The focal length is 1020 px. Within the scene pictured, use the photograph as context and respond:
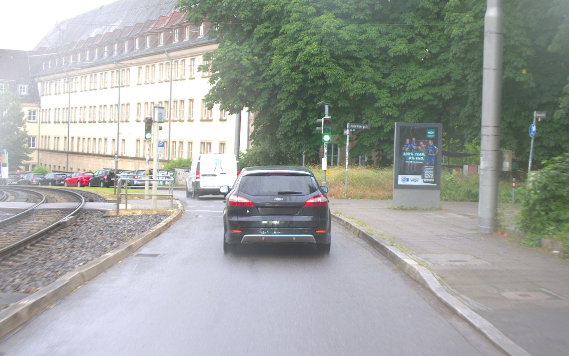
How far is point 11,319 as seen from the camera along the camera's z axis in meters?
8.64

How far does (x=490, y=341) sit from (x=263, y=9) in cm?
4816

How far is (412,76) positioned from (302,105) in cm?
584

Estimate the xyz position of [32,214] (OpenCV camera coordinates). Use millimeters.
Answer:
(-6694, 1078, 27133)

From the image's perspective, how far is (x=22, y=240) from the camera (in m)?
19.3

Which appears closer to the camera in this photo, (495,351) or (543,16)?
(495,351)

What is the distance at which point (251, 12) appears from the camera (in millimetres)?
55478

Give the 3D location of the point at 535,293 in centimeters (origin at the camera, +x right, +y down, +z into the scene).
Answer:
(285, 133, 1145)

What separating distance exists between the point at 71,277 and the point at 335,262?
5092mm

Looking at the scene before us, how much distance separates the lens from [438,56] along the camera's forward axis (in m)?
51.0

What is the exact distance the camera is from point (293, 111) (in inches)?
2062

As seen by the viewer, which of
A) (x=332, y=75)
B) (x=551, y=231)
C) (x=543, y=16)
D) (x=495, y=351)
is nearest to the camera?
(x=495, y=351)

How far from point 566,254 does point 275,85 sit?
39.9 metres

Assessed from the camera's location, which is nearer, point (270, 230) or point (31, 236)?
point (270, 230)

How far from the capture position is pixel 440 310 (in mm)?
10590

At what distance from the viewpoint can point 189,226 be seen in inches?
891

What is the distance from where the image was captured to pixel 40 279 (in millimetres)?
12247

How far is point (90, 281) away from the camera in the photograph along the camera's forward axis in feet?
40.8

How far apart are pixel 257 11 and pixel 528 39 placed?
18.6m

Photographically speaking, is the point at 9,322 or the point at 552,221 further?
the point at 552,221

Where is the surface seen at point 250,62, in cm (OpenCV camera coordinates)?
(-175, -600, 5483)

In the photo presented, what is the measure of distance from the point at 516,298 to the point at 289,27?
40.9 m

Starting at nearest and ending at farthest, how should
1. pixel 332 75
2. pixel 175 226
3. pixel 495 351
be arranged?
pixel 495 351 < pixel 175 226 < pixel 332 75
